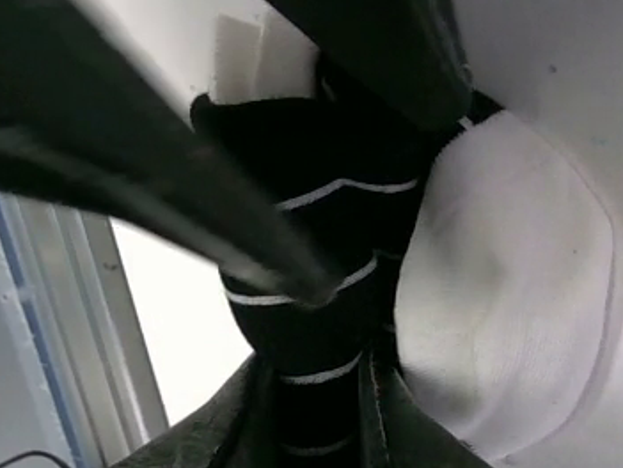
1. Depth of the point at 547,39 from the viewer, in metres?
0.113
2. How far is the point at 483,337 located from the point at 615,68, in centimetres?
4.7
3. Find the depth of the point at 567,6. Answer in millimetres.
109
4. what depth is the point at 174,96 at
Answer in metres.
0.187
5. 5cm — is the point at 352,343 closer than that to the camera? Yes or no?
no
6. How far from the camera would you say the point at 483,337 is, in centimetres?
11.5
